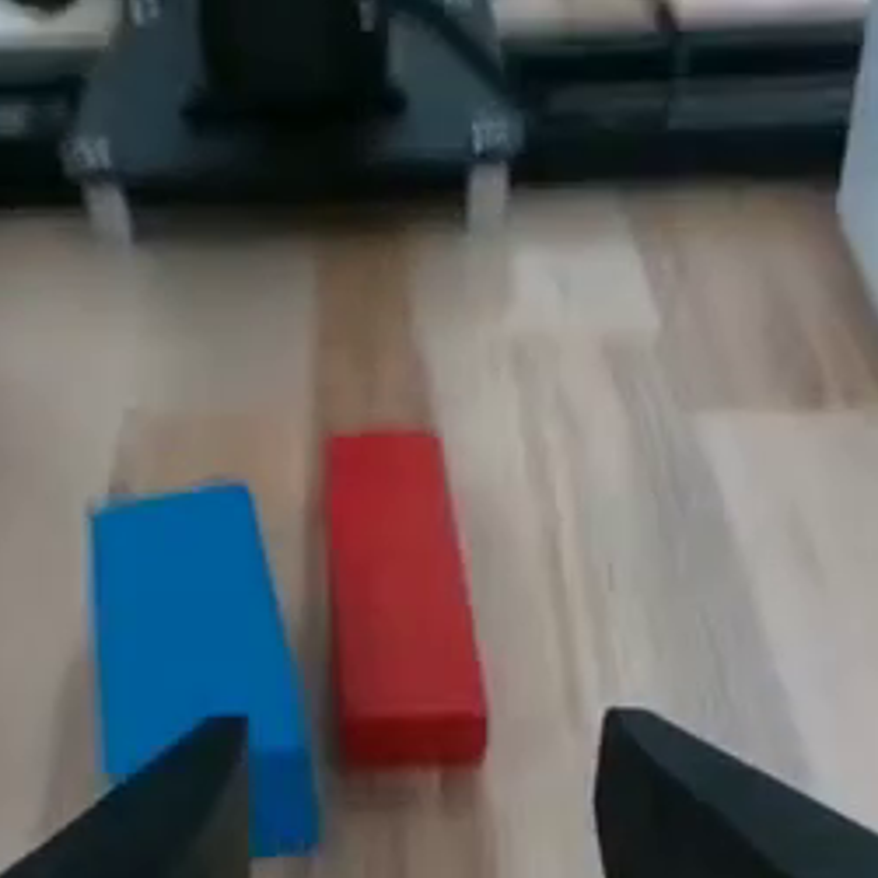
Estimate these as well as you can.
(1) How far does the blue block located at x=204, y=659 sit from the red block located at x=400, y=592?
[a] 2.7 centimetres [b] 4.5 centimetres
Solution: [b] 4.5 centimetres
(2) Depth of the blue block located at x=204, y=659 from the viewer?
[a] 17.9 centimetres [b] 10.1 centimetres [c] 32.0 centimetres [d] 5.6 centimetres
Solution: [a] 17.9 centimetres
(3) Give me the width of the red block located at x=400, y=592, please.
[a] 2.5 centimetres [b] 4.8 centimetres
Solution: [a] 2.5 centimetres
